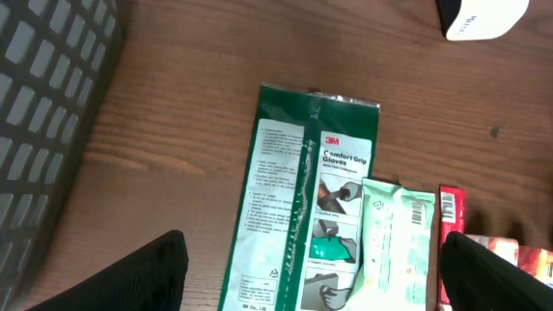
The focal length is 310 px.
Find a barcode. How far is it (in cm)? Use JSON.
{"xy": [449, 210], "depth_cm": 34.8}
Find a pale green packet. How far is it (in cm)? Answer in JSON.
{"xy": [398, 211], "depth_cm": 32.8}
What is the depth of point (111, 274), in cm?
6.7
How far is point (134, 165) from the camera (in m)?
0.33
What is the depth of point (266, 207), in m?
0.32
